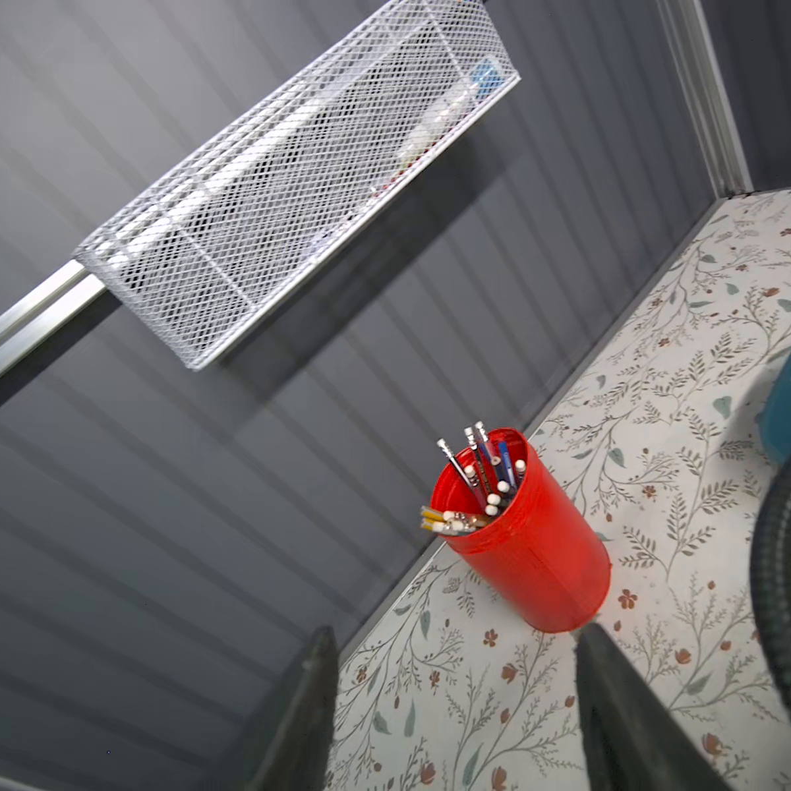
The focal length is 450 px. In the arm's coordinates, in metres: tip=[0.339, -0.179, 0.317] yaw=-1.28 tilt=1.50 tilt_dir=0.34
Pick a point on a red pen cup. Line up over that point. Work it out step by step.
Red pen cup: pixel (534, 548)
Spot straight below the gripper: below the image
Error right in the image ≈ -0.057 m
Error up in the image ≈ 0.187 m
Image right, in the arm's axes = (cos(yaw), sin(yaw)) = (cos(-1.28), sin(-1.28)) = (0.287, -0.958)
Image up, in the arm's axes = (-sin(yaw), cos(yaw)) = (0.958, 0.287)
Move = error right × image right + error up × image up = -0.057 × (0.287, -0.958) + 0.187 × (0.958, 0.287) = (0.163, 0.108) m
Target = tip + move = (0.339, -0.179) + (0.163, 0.108) = (0.502, -0.071) m
Distance to move = √(0.163² + 0.108²) = 0.196 m
Already lined up (within 0.02 m)? 0.196 ≥ 0.02, so no
